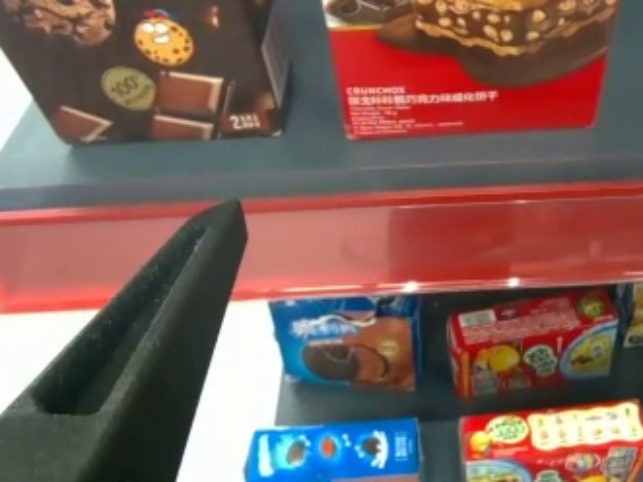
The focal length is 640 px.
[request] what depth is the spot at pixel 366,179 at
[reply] 20.8cm
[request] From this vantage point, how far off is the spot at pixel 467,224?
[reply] 20.4cm
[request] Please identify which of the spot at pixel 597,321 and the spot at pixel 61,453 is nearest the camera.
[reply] the spot at pixel 61,453
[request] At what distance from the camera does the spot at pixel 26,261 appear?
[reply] 23.8cm
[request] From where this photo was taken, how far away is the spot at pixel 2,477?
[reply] 7.5cm
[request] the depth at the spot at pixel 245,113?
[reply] 22.4cm
